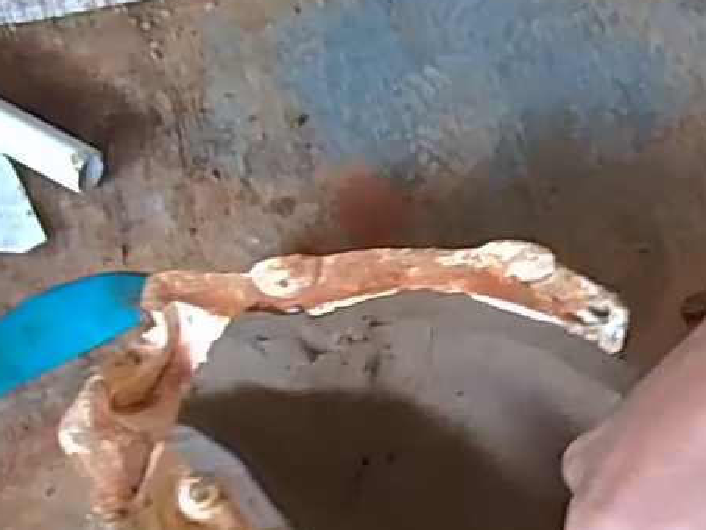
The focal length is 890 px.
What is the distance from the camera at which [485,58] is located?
542mm

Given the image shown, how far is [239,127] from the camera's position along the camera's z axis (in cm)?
52.2

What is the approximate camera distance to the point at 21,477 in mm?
439

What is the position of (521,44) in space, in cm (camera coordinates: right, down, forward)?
(10.0, -13.1, 54.6)

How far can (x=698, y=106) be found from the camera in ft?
1.743

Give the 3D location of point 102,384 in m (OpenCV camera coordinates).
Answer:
(-0.117, 0.056, 0.410)

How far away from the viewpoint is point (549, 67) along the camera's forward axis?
1.778ft

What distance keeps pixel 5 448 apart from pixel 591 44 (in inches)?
15.90

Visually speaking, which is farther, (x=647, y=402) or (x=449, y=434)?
(x=449, y=434)

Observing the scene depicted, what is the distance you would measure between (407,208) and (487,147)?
61mm

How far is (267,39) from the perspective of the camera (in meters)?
0.544

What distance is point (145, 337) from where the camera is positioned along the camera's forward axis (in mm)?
430

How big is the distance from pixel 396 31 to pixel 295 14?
0.062 m

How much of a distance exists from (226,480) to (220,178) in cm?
19.3

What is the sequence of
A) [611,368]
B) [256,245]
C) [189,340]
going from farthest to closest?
1. [256,245]
2. [189,340]
3. [611,368]

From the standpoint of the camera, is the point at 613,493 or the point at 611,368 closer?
the point at 613,493

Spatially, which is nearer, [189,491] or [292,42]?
[189,491]

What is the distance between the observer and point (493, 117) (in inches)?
20.81

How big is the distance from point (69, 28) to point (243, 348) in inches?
10.27

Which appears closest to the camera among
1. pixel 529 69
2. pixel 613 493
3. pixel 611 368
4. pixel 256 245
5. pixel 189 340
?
pixel 613 493

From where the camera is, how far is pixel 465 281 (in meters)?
0.397

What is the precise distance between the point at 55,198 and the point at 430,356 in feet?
0.763

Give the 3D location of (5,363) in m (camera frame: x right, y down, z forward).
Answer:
(-0.182, 0.052, 0.457)
